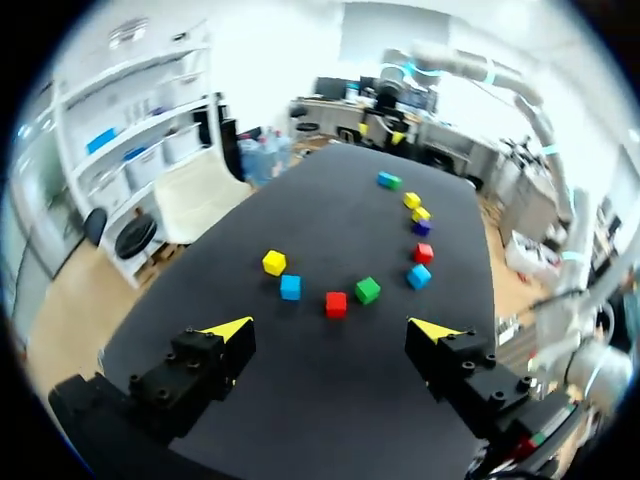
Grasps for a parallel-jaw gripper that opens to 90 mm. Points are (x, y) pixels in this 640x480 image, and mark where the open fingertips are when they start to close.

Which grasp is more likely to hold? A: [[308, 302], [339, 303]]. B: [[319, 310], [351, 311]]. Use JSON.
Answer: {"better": "B", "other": "finger_hits_object"}

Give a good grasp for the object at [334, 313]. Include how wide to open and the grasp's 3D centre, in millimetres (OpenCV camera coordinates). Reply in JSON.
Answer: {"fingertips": [[320, 307], [350, 307]], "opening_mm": 50, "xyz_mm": [9, 103, 334]}

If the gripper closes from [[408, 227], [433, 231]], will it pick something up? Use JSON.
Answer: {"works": true}

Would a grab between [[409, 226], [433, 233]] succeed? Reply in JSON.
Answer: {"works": true}

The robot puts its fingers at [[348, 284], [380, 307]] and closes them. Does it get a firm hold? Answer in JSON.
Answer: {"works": true}

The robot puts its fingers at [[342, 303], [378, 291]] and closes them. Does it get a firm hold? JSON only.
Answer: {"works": false, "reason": "blocked"}

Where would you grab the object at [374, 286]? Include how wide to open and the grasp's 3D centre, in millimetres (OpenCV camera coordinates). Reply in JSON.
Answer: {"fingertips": [[349, 292], [382, 294]], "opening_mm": 59, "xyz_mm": [63, 86, 356]}

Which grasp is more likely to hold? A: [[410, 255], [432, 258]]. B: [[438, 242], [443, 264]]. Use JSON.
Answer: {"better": "A", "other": "misses"}

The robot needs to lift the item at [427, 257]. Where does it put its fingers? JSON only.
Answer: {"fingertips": [[413, 246], [429, 268]]}

